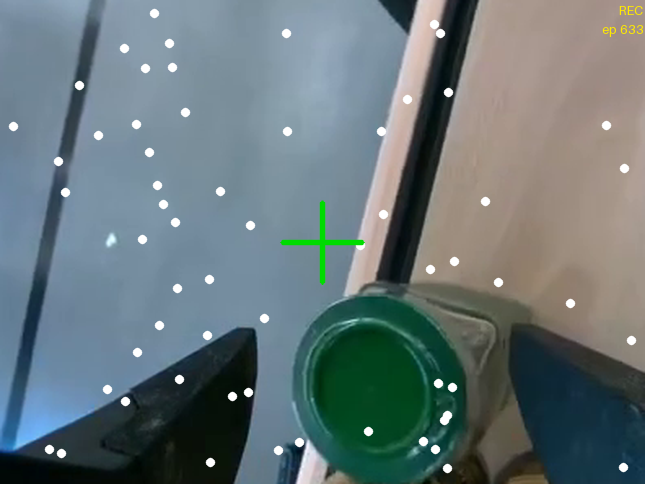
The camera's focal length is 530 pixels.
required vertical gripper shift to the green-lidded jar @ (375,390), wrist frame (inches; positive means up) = -0.6
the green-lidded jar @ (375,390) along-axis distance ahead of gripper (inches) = 0.3
